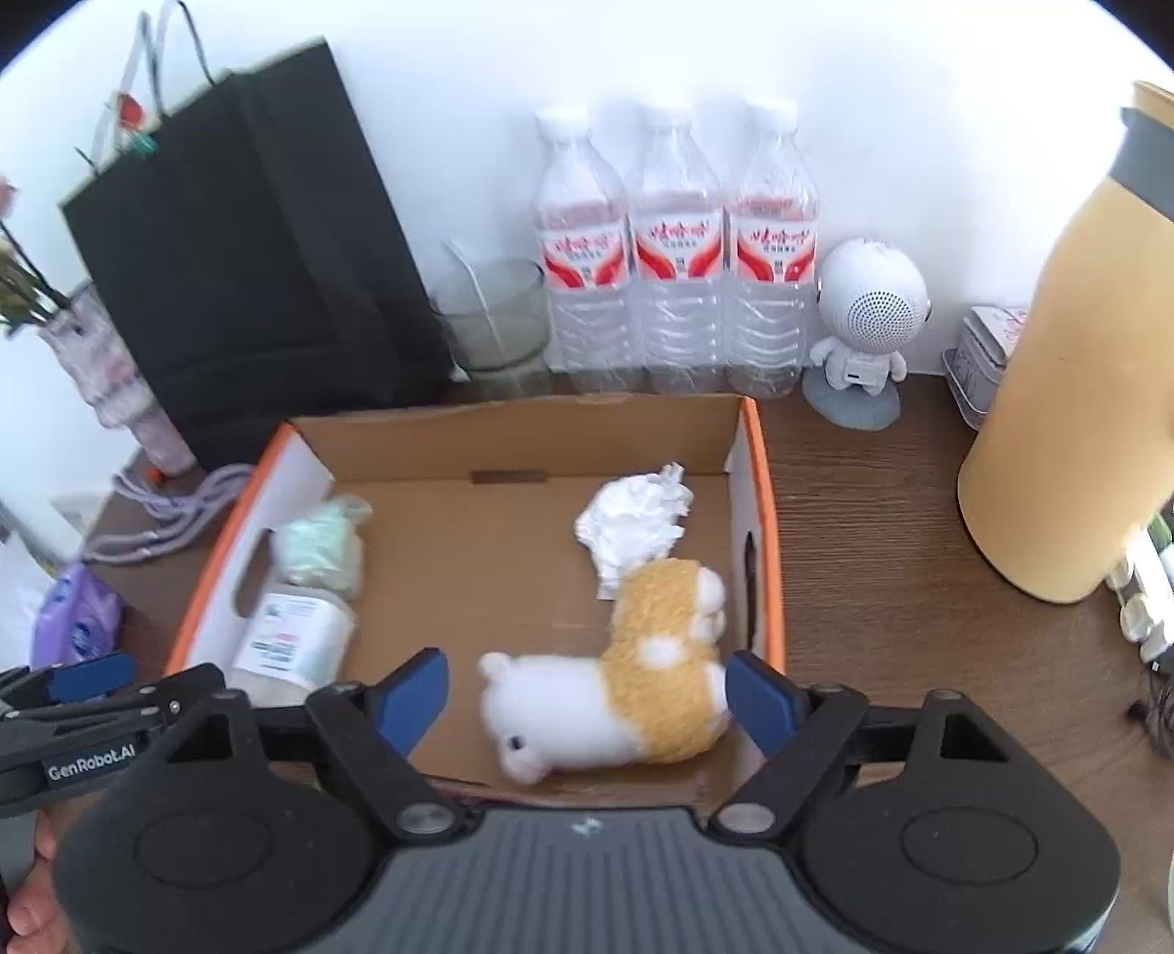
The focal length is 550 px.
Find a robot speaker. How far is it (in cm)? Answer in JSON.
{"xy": [870, 323], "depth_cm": 30.8}
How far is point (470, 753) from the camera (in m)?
0.276
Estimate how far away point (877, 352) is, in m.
0.335
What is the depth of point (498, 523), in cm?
36.5
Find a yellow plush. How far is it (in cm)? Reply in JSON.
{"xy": [665, 646], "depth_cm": 23.7}
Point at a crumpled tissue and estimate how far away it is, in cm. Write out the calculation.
Position in the image: (635, 522)
Edges: (587, 549), (689, 512)
Span in the image = sqrt((689 - 587)**2 + (549 - 512)**2) = 109 px
True span ~ 6.4 cm
Distance = focal length * true span / span in the image = 550 * 6.4 / 109 = 32.3 cm
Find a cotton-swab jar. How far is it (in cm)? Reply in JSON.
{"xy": [294, 643], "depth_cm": 28.1}
